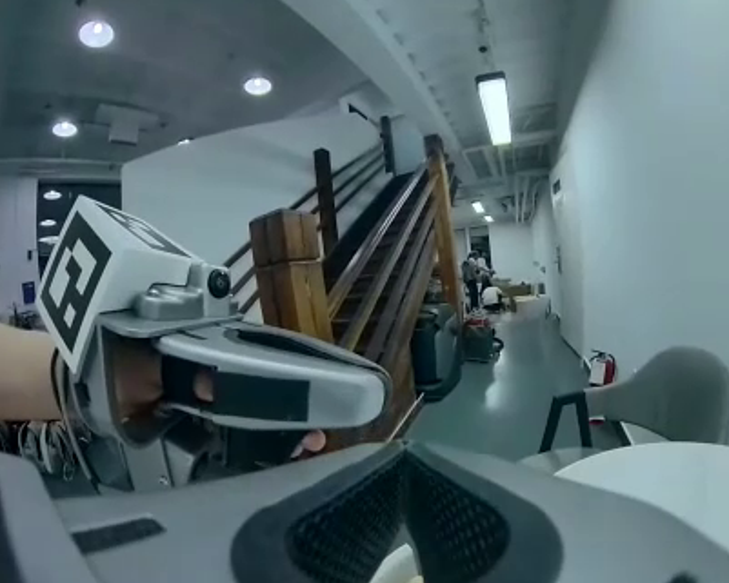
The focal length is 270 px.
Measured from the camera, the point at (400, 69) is 5ft away.
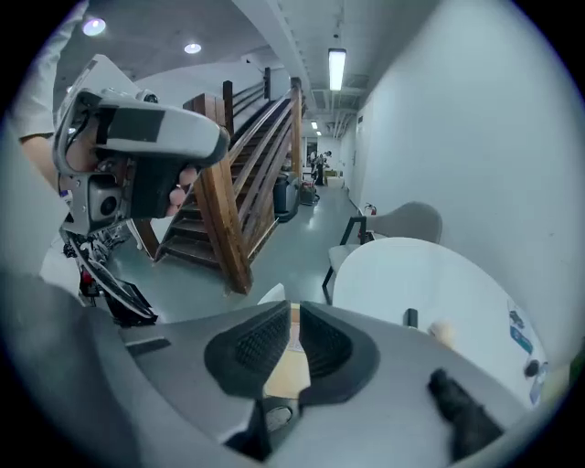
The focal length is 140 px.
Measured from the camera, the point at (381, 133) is 5ft away.
